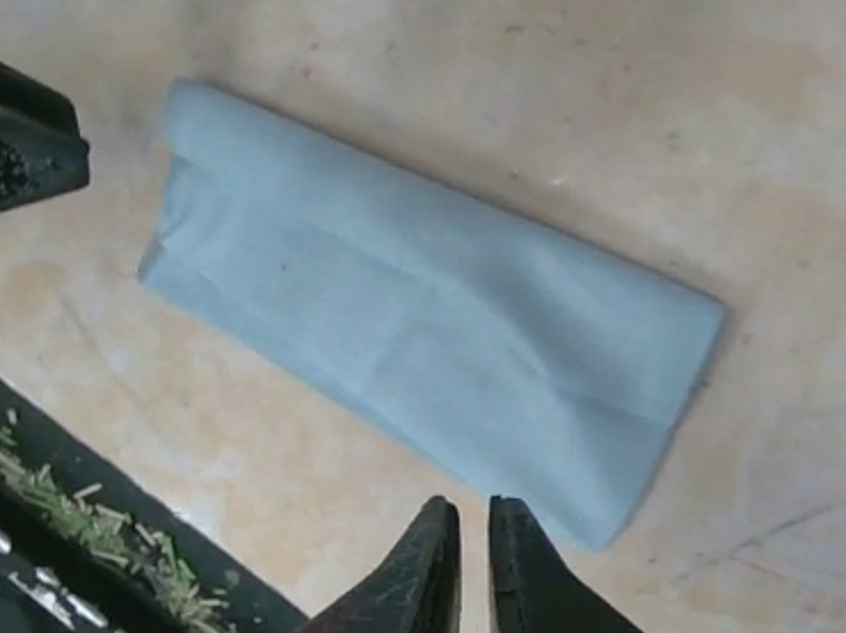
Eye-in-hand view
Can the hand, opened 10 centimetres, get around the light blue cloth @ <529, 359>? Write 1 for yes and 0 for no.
1
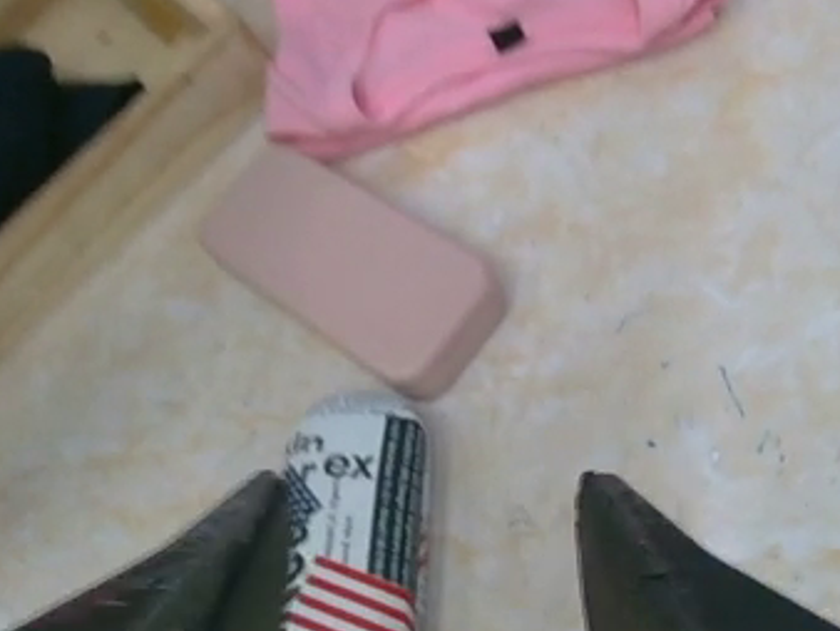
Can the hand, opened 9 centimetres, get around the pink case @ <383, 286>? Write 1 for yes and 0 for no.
1
